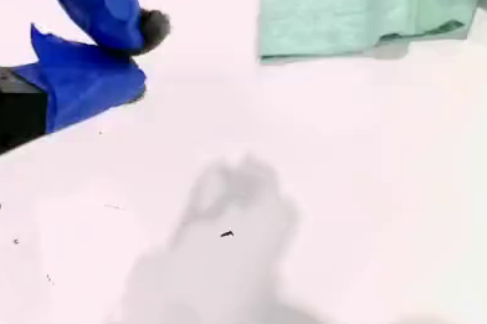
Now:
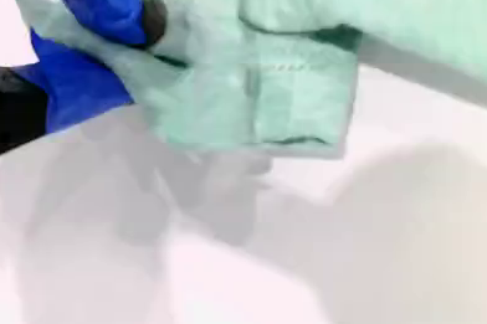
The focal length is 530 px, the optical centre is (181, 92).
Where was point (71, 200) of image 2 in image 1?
[172, 134]
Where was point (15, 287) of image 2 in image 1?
[122, 188]
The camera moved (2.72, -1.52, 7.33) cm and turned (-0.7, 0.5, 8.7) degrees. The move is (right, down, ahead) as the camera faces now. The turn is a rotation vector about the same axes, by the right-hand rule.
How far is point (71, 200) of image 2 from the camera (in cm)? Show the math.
Match in image 1: (172, 134)
Lens distortion: too large to triangulate
Estimated depth ≈ 14.6 cm
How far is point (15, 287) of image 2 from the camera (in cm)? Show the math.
Match in image 1: (122, 188)
Lens distortion: too large to triangulate
Estimated depth ≈ 15.5 cm
